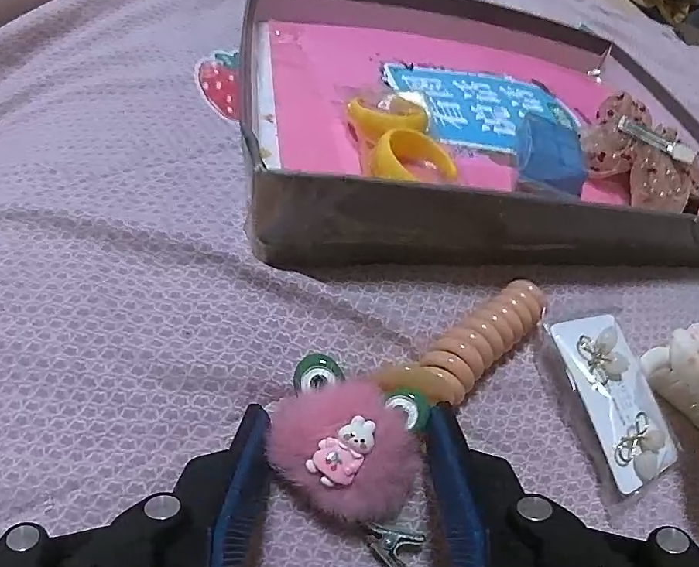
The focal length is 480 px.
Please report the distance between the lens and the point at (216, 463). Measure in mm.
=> About 91 millimeters.
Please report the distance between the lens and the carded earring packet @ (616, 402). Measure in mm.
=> About 141 millimeters.
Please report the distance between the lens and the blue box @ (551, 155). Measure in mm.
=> About 193 millimeters.
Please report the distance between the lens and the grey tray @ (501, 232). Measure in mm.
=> About 161 millimeters.
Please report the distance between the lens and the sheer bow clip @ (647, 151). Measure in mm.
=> About 212 millimeters.
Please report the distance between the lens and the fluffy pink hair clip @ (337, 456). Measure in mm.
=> About 104 millimeters.
